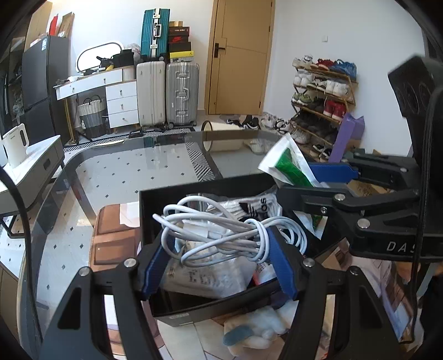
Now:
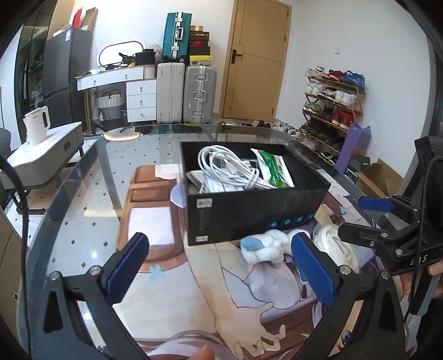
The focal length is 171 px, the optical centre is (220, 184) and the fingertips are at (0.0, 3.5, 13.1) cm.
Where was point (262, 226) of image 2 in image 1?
[252, 301]
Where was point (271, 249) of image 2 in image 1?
[262, 339]
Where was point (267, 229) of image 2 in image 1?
[257, 307]
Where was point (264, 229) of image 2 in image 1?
[255, 305]
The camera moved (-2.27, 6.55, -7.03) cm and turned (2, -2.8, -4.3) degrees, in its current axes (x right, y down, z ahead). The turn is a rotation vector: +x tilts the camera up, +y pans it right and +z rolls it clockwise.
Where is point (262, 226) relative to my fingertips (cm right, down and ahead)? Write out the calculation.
In image 1: (252, 301)
Lens distortion: too large to triangulate
Depth ≈ 19.2 cm
Right of the camera ≈ 4.9 cm
Down from the camera ≈ 4.9 cm
Offset = (right, down, depth) - fingertips = (4.9, 4.9, 19.2) - (0.0, 3.5, 13.1) = (4.9, 1.4, 6.1) cm
Would closing now pinch that exact spot? no
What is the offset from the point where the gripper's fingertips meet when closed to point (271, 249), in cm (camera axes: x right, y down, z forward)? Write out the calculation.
In image 1: (262, 339)
Lens distortion: too large to triangulate
Depth ≈ 15.3 cm
Right of the camera ≈ 5.0 cm
Down from the camera ≈ 6.3 cm
Offset = (right, down, depth) - fingertips = (5.0, 6.3, 15.3) - (0.0, 3.5, 13.1) = (5.0, 2.8, 2.2) cm
Would closing now pinch that exact spot? no
